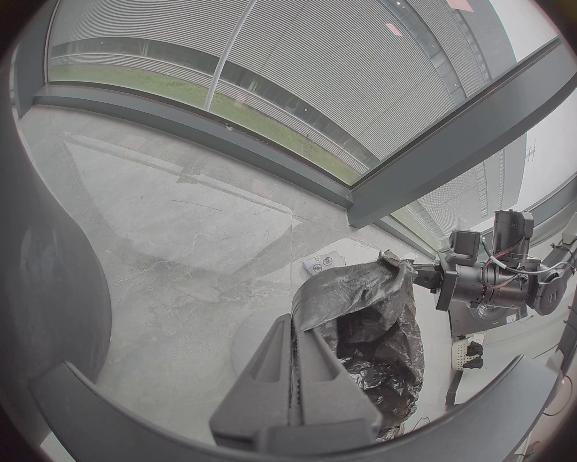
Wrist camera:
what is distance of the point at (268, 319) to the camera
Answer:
About 327 mm
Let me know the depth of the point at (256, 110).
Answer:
About 398 mm
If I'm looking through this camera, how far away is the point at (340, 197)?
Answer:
About 598 mm
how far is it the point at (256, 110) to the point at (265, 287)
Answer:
About 466 mm
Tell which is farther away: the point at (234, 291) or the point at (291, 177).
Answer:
The point at (291, 177)
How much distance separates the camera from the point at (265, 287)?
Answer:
About 355 mm
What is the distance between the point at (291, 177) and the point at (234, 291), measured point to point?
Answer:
About 378 mm
